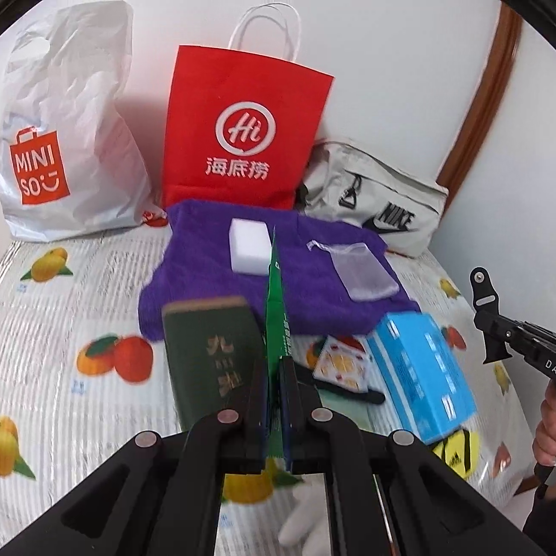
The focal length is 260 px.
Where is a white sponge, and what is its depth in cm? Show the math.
Pixel: (249, 246)
Endpoints: (229, 245), (271, 249)
Span in the image = sqrt((271 - 229)^2 + (249 - 245)^2) = 42 px
Actual span: about 5.5 cm
Distance = focal length * actual span / span in the image = 260 * 5.5 / 42 = 34.0 cm
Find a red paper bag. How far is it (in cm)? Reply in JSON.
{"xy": [246, 140], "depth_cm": 33.3}
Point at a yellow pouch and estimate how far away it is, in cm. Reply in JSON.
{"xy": [453, 449], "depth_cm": 21.1}
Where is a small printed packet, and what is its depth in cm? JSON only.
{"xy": [340, 364], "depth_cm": 28.2}
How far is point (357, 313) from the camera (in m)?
0.302
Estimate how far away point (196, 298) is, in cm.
25.4
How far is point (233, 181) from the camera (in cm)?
38.1
